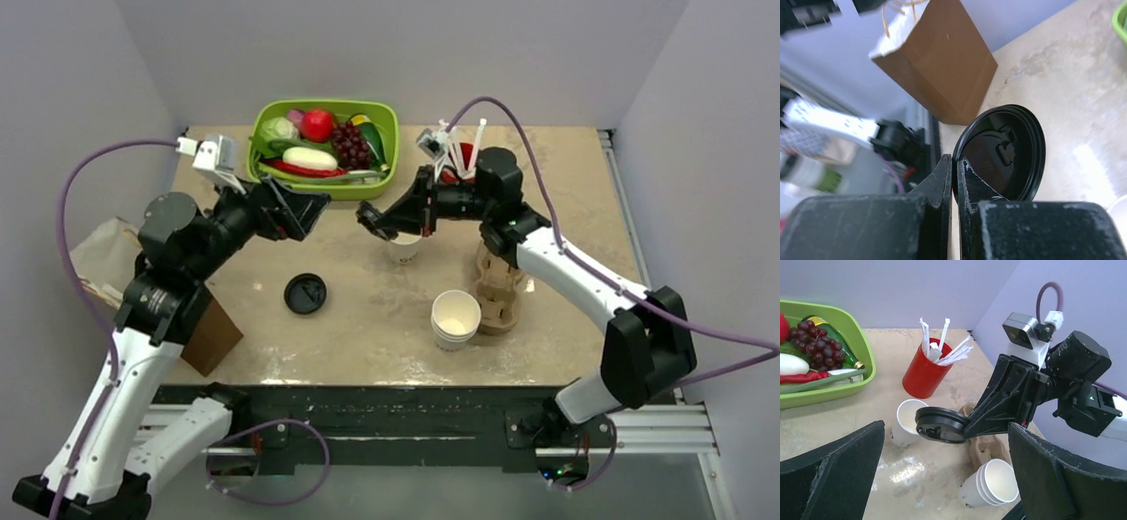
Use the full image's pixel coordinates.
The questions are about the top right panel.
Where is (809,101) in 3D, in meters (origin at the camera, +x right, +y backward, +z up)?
(-0.334, -0.476, 0.072)

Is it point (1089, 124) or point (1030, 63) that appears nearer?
point (1089, 124)

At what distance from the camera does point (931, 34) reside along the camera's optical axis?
1.360 ft

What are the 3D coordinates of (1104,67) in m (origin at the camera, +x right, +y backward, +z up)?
(0.303, -0.435, 0.136)

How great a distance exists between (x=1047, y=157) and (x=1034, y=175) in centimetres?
25.3

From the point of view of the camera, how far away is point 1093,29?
1.633ft

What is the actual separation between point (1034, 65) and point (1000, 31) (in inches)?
7.18

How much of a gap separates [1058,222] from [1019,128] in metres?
0.140

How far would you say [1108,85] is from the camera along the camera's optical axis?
1.348 ft

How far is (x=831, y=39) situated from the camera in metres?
0.613

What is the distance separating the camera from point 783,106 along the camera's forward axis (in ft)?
1.469

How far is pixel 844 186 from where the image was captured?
703mm

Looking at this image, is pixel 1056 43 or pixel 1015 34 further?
pixel 1015 34

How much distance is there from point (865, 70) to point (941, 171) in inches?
27.66

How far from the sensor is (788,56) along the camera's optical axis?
0.638 m

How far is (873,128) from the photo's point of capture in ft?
1.601

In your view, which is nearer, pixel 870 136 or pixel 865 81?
pixel 870 136
